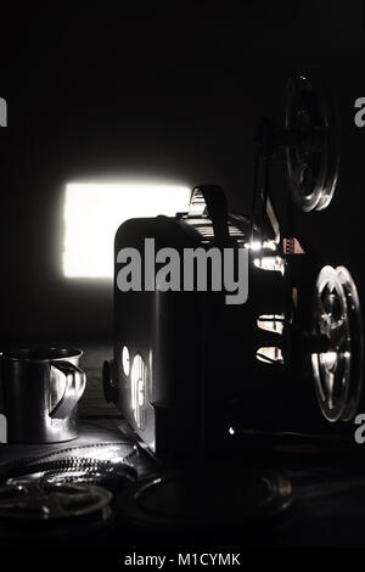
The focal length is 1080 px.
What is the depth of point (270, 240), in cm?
106.5
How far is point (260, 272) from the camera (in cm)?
100.8
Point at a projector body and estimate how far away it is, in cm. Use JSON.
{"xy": [214, 347], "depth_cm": 98.6}
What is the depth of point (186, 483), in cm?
89.2
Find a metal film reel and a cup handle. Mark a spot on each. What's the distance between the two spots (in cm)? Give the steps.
Metal film reel: at (310, 145), depth ≈ 98.6 cm
Cup handle: at (69, 390), depth ≈ 100.8 cm
Gap in the image plane ≈ 31.8 cm
Depth gap = 100.8 - 98.6 = 2.2 cm
Straight-line distance = sqrt(gap in the image plane^2 + depth gap^2) = sqrt(31.8^2 + 2.2^2) = 31.9 cm
